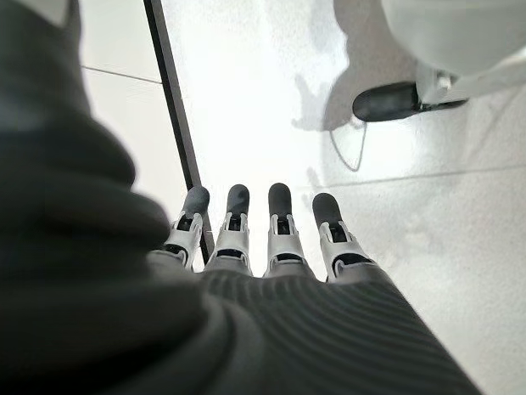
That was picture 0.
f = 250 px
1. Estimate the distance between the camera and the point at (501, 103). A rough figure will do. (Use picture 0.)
18 in
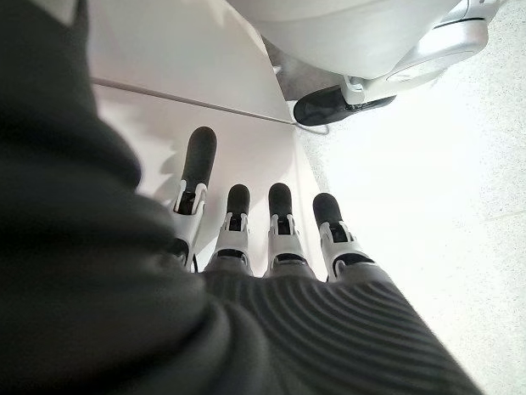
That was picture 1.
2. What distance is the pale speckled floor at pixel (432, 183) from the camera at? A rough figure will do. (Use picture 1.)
20 in
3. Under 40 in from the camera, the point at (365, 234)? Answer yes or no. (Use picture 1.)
yes
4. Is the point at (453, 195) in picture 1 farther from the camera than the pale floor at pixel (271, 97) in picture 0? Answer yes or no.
no
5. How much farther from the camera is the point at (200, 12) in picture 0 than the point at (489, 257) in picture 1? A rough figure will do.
4 in
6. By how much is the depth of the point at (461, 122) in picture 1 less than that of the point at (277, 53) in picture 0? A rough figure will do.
4 in
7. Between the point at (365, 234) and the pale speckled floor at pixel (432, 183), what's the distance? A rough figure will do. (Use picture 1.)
6 in
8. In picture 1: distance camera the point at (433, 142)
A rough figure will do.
19 in
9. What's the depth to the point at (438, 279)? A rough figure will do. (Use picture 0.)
21 in
